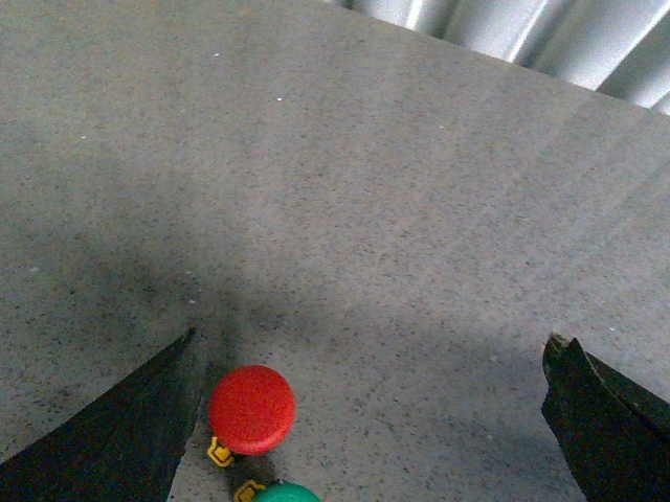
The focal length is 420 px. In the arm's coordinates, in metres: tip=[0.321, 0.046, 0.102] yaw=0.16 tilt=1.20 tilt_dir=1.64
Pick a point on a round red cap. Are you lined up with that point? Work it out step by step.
Round red cap: pixel (252, 405)
Going straight down, the gripper lands at: (273, 476)
Error right in the image ≈ -0.020 m
Error up in the image ≈ 0.015 m
Image right, in the arm's axes = (cos(yaw), sin(yaw)) = (cos(0.16), sin(0.16)) = (0.987, 0.159)
Image up, in the arm's axes = (-sin(yaw), cos(yaw)) = (-0.159, 0.987)
Move = error right × image right + error up × image up = -0.020 × (0.987, 0.159) + 0.015 × (-0.159, 0.987) = (-0.022, 0.012) m
Target = tip + move = (0.321, 0.046) + (-0.022, 0.012) = (0.299, 0.058) m
Distance to move = √((-0.022)² + 0.012²) = 0.025 m
Lined up (within 0.02 m)? 0.025 ≥ 0.02, so no
